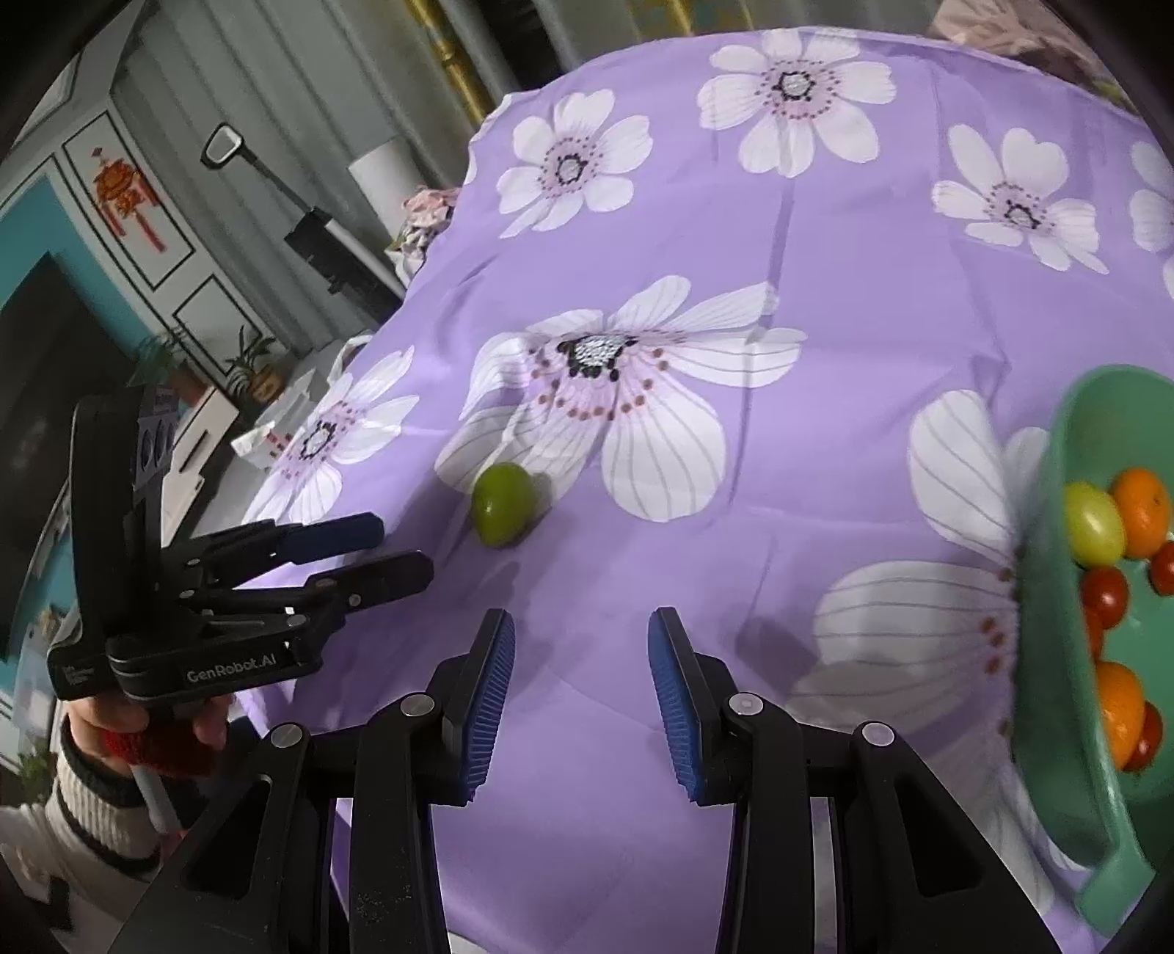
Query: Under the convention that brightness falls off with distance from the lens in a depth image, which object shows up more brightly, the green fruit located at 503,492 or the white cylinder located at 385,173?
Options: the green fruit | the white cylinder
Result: the green fruit
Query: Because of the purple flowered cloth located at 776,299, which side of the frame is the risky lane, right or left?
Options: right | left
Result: right
